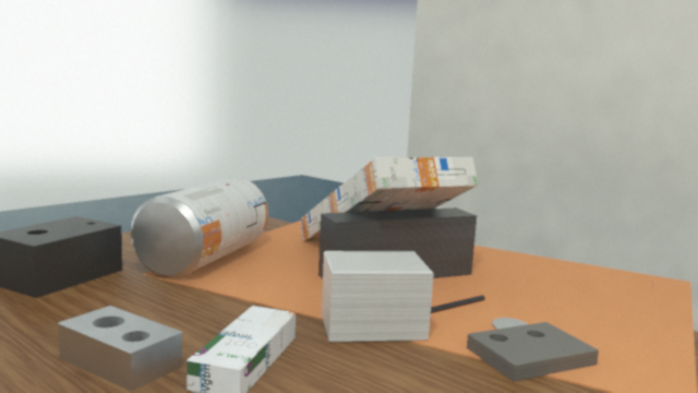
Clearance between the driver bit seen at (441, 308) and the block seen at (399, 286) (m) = 0.005
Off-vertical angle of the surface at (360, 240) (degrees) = 0
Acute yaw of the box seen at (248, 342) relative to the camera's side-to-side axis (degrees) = 75
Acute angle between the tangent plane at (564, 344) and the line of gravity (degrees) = 90
